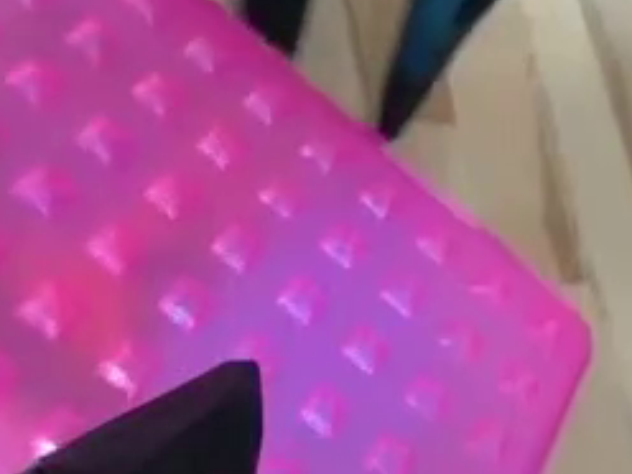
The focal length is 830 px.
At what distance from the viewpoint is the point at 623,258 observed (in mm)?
314

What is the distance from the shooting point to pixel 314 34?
0.995ft

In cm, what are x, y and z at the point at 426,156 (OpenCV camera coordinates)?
(4.1, -2.9, 29.7)

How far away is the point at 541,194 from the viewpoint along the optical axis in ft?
1.022

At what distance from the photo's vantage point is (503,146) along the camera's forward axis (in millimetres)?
316

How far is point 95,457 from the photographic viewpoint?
8.0cm

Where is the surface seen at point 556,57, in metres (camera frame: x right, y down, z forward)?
(0.107, -0.080, 0.356)

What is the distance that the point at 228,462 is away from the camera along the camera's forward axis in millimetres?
95

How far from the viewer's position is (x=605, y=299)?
29.9 cm

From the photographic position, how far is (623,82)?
0.368 metres

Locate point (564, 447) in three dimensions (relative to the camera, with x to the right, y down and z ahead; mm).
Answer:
(82, 69, 261)

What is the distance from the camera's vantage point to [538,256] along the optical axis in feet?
0.973
